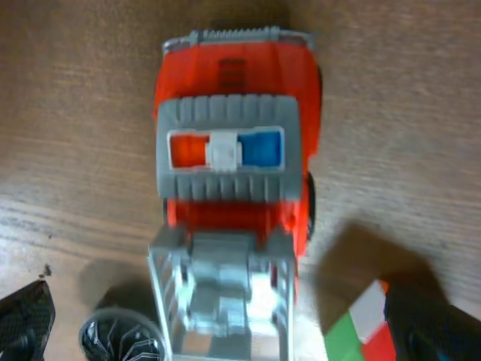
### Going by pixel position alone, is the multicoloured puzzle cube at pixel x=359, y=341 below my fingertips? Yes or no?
Yes

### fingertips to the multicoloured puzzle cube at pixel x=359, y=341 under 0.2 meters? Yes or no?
Yes

